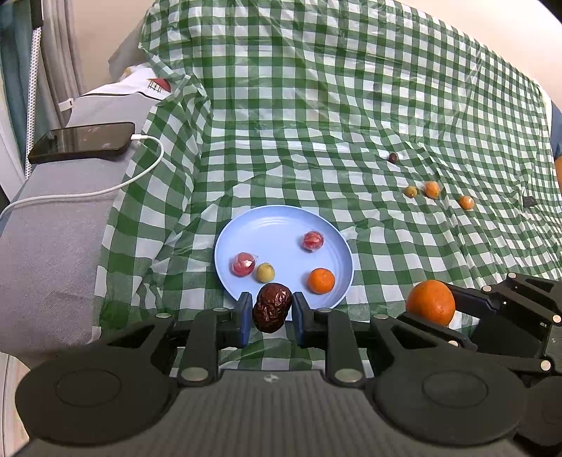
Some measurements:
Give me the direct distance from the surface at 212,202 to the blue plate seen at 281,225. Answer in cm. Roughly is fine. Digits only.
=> 13
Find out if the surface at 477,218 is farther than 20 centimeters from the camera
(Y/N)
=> Y
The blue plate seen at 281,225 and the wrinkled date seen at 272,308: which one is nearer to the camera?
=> wrinkled date
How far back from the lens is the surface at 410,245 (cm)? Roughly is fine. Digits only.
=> 43
